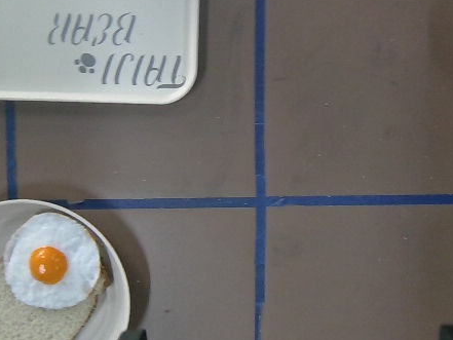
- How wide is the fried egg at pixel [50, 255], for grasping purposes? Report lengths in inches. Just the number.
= 3.5
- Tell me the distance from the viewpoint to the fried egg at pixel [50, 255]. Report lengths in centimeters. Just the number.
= 44.1
